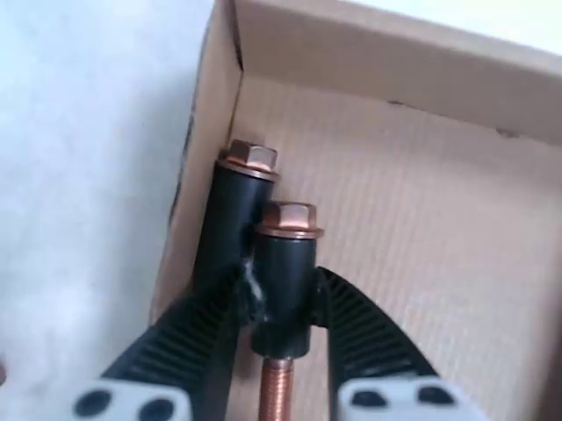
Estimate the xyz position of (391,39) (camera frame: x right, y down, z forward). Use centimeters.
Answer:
(2.2, -3.8, 8.7)

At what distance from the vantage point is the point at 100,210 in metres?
0.13

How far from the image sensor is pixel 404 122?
0.14 metres

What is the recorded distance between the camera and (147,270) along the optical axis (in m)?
0.14

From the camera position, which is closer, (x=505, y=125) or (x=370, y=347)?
(x=370, y=347)

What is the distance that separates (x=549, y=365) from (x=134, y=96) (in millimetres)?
179

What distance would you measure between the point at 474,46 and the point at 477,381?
4.74 inches

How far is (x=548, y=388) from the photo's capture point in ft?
0.49

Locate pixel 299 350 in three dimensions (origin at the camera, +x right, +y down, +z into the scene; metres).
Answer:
(0.003, 0.041, 0.116)

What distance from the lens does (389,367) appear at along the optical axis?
0.09 meters

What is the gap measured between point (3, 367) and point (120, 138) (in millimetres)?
87

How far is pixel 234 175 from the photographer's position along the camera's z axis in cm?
11.7

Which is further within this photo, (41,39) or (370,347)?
(41,39)

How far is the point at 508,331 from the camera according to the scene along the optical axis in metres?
0.15

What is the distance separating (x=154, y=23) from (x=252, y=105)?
4.1cm

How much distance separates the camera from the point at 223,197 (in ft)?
0.39

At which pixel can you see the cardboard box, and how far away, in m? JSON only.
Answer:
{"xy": [421, 263], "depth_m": 0.142}

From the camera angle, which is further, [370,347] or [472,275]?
[472,275]
